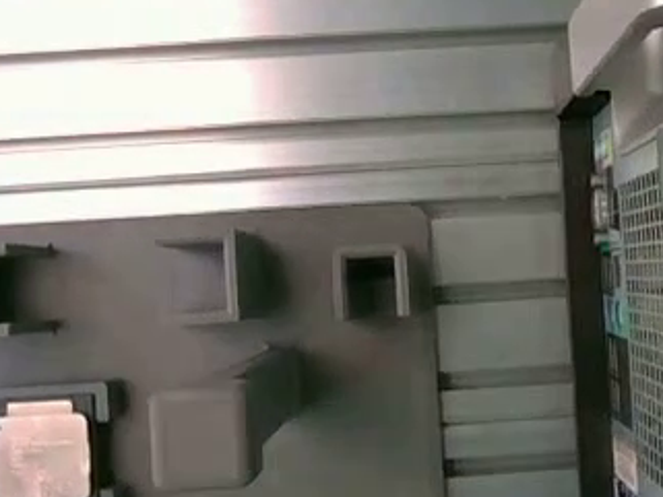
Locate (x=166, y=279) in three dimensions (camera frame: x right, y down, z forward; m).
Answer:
(-0.073, 0.014, 0.380)

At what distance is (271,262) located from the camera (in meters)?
0.376

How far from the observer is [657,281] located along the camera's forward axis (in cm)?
26.3

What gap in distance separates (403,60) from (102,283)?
0.557 ft

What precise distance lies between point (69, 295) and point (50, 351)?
0.086 ft

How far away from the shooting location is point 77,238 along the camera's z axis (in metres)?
0.387

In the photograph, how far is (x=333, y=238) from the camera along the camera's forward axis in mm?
373

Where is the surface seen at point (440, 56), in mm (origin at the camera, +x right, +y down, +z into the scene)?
(50, -88, 374)

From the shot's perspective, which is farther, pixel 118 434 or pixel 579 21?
pixel 118 434

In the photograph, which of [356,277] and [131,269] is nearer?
[356,277]

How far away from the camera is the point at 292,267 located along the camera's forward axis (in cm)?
37.5

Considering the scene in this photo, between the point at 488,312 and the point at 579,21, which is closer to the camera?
the point at 579,21

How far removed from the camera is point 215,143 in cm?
38.5

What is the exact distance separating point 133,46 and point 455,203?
6.49 inches

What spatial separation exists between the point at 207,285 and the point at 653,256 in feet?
0.650

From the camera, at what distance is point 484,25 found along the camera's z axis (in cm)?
37.2

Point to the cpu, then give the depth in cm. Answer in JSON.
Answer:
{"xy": [42, 458], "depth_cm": 36.8}

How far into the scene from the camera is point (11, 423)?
37.0 centimetres
